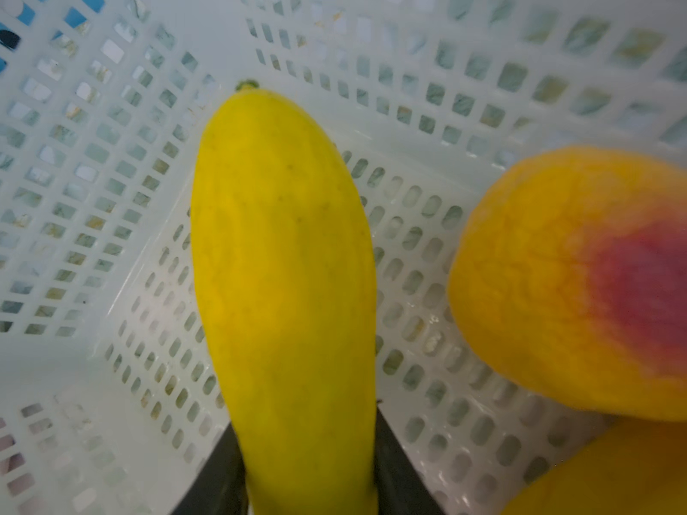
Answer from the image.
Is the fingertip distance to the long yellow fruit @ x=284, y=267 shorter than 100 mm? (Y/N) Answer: Y
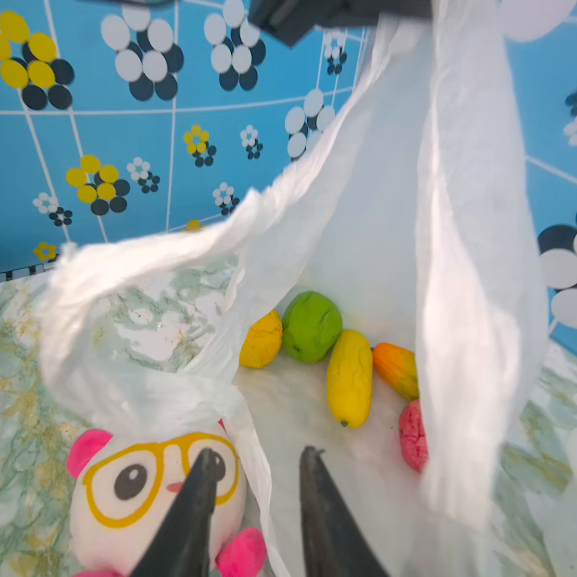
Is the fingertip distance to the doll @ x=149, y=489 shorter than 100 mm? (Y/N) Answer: N
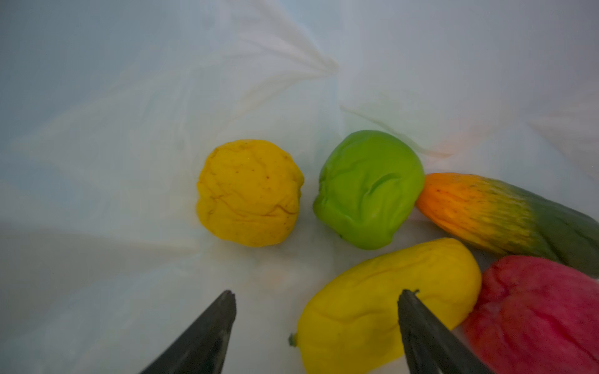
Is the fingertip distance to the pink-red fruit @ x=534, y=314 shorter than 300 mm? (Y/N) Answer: Y
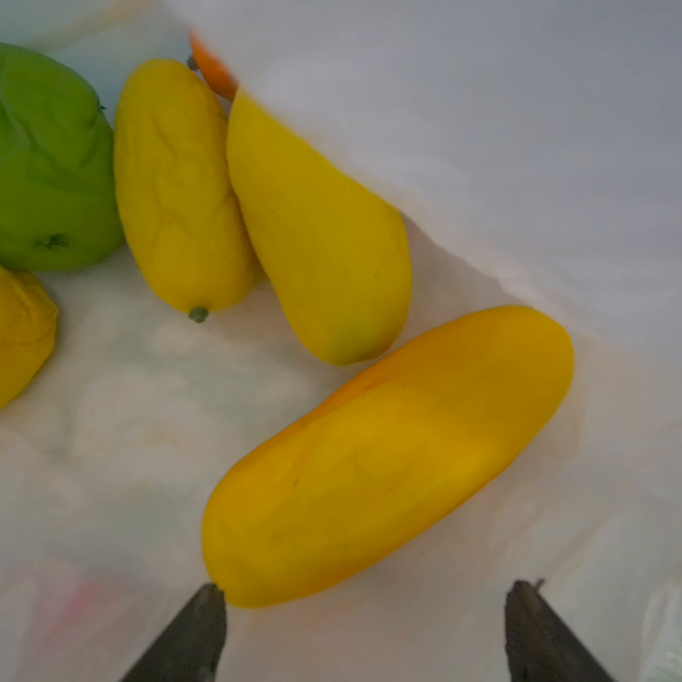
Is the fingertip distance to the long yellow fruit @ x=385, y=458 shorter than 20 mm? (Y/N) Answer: N
